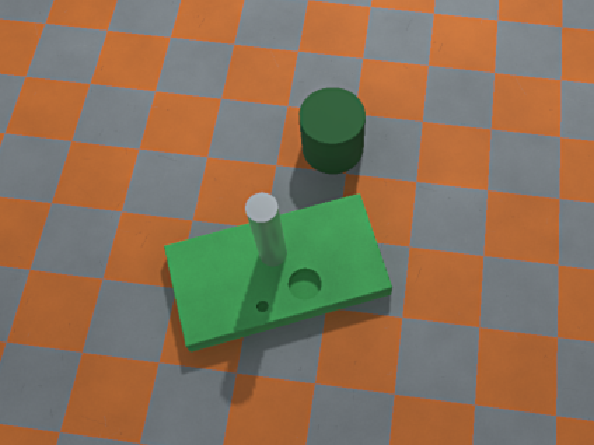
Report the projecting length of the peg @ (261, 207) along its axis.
around 6.1 centimeters
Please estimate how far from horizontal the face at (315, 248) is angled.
around 0°
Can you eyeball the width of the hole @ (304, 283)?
around 1.9 centimeters
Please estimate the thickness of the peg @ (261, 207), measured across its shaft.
around 1.6 centimeters
